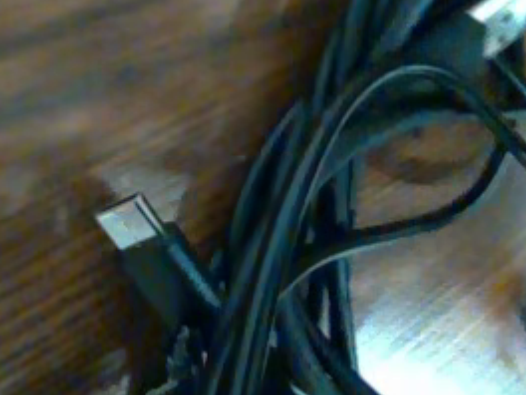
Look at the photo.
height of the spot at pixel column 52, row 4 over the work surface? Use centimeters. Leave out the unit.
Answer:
0.0
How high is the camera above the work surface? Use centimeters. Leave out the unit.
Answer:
9.2
